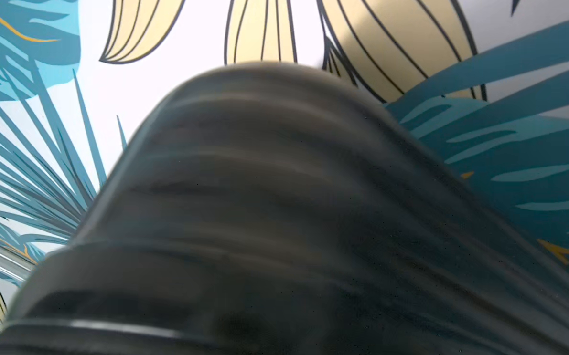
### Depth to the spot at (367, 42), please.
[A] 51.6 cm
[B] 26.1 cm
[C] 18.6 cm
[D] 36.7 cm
C

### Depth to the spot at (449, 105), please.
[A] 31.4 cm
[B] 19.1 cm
B

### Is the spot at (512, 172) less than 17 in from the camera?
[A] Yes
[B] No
A

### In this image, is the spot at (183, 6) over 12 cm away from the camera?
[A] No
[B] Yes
B

